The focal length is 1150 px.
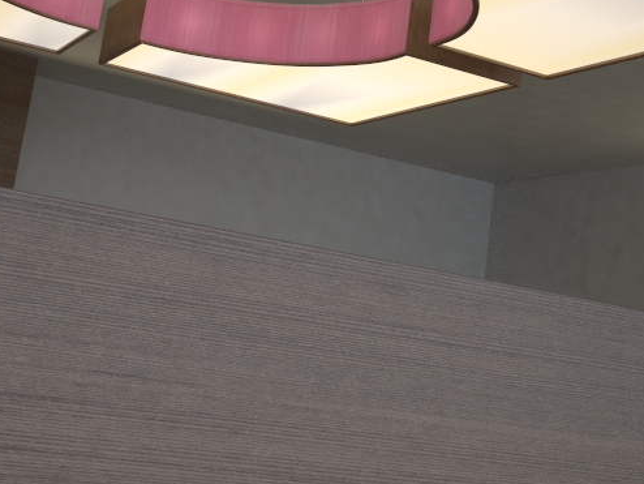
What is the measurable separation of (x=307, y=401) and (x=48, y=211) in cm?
34

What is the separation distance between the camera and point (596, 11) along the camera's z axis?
3.05m

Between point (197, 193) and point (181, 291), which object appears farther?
point (197, 193)

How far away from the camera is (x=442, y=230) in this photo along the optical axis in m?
9.01

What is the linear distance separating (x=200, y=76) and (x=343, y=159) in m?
4.28

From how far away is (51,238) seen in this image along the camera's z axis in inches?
44.3

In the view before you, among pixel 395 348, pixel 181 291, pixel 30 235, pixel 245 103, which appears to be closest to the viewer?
pixel 30 235

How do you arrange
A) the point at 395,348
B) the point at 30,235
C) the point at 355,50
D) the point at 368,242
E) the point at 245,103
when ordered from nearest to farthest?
the point at 30,235
the point at 395,348
the point at 355,50
the point at 245,103
the point at 368,242

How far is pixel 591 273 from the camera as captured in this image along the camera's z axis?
8106 mm

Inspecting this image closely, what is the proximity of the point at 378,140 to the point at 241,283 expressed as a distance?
275 inches

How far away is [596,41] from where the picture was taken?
3310mm

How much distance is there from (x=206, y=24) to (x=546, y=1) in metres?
1.43

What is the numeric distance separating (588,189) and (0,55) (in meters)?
4.15

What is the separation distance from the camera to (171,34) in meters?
4.00

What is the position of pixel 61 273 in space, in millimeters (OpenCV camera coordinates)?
(-253, 30, 1130)

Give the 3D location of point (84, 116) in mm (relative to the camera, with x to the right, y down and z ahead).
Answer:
(-1599, -837, 7674)

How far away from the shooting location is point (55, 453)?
3.69ft

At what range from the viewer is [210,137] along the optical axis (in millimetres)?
8109

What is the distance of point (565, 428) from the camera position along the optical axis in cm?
142

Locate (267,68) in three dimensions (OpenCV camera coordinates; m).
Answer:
(-0.20, -0.62, 4.12)

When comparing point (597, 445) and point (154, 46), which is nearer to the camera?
point (597, 445)

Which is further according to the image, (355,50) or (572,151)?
(572,151)

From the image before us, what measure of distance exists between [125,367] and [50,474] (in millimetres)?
121
